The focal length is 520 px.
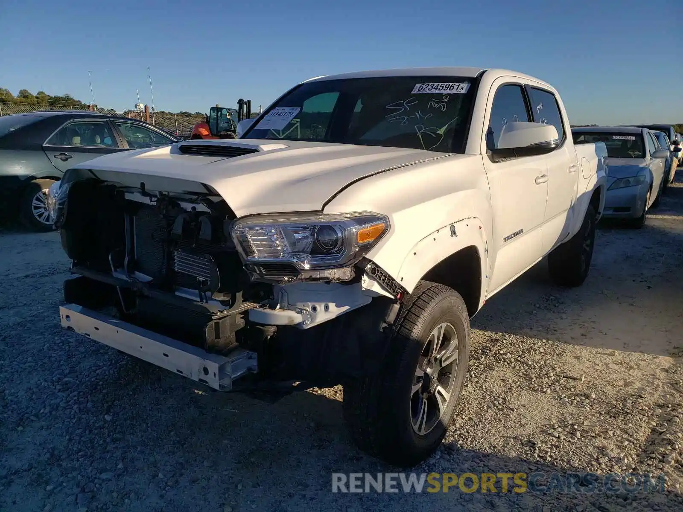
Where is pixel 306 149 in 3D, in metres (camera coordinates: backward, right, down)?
(-2.99, -0.20, -0.61)

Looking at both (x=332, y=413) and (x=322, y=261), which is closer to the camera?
(x=322, y=261)

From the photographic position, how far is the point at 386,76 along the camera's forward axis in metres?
3.73

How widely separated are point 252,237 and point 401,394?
3.19ft

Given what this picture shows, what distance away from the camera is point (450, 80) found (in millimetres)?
3465

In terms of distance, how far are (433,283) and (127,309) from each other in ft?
5.21

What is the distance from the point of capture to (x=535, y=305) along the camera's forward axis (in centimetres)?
507

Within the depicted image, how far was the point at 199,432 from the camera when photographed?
2.90 m

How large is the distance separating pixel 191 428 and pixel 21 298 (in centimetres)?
271

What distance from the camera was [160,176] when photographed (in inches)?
88.2

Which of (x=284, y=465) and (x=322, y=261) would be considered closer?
(x=322, y=261)

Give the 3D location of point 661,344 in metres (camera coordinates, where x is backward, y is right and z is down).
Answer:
(-4.20, 2.57, 0.71)

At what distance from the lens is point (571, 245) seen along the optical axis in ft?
17.3

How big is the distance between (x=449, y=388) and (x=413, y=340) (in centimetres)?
68

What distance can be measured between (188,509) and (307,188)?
60.2 inches

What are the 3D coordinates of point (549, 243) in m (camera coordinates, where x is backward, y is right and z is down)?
(-4.28, 1.70, -0.10)

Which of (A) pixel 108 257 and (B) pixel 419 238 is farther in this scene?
(A) pixel 108 257

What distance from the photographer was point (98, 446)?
276 cm

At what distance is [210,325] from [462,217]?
1361mm

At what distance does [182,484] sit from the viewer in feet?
8.19

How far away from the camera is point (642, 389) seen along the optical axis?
11.3 ft

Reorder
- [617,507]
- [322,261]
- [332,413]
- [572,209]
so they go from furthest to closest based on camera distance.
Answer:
1. [572,209]
2. [332,413]
3. [617,507]
4. [322,261]

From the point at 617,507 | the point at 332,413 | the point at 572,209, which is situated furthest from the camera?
the point at 572,209
